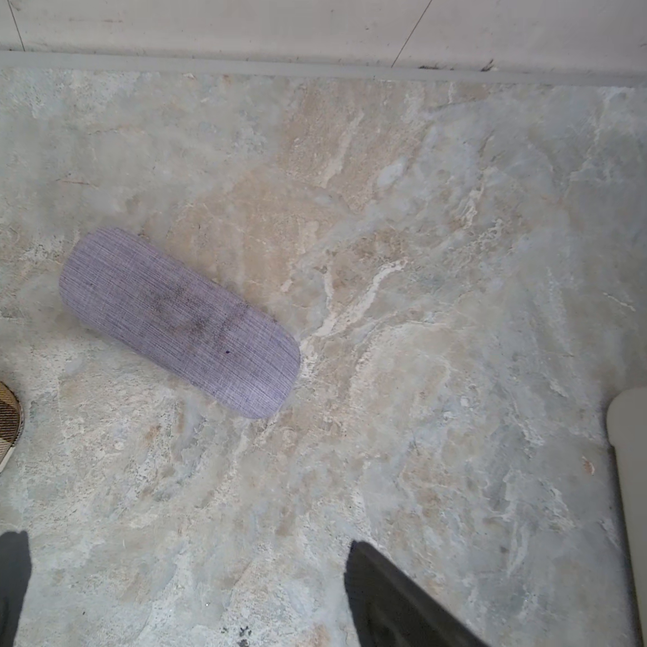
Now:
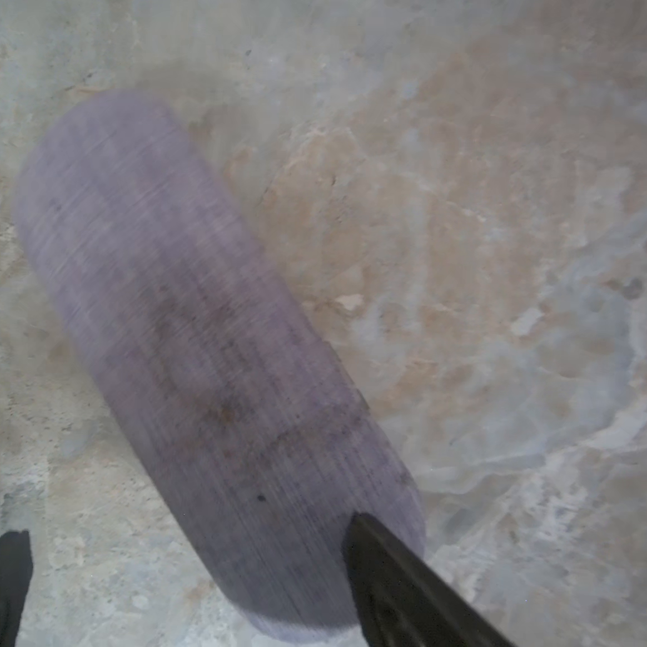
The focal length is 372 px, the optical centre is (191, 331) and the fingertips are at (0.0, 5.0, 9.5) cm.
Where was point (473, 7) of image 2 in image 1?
[251, 154]
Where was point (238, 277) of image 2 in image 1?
[179, 276]
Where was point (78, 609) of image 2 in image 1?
[82, 458]
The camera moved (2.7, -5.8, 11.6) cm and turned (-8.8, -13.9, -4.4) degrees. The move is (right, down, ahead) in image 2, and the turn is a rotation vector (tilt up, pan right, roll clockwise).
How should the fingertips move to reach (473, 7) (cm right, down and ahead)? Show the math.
Same point in image 1: (251, 154)
Lens distortion: small
Corrected for the turn = (251, 154) rotated by (8.8, 13.9, 4.4) degrees = (379, 69)
Shift in x = 379 − 473 = -94 px
Pixels from centre = 379 − 191 = 188 px
Depth = (focal length × move right − pixels from centre × move ahead) / shift = (372 × 2.7 − 188 × 11.6) / (-94) = (1004.4 − 2180.8) / (-94) = -1176.4 / (-94) = 12.5 cm
Right of the camera ≈ 9.5 cm
Down from the camera ≈ -10.2 cm
Offset = (right, down, depth) − fingertips = (9.5, -10.2, 12.5) − (0.0, 5.0, 9.5) = (9.5, -15.2, 3.0) cm
Between the fingers? no
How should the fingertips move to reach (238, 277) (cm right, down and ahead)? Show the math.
Same point in image 1: (179, 276)
Lens distortion: small, but non-square pixels can throw off triangulation
Depth by eye ≈ 9.8 cm
Right of the camera = (x − centre x) × depth / focal length = (238 − 191) × 9.8 / 372 = 1.2 cm
Down from the camera = (y − centre y) × depth / focal length = (277 − 331) × 9.8 / 372 = -1.4 cm
Offset = (right, down, depth) − fingertips = (1.2, -1.4, 9.8) − (0.0, 5.0, 9.5) = (1.2, -6.4, 0.3) cm
Between the fingers? no
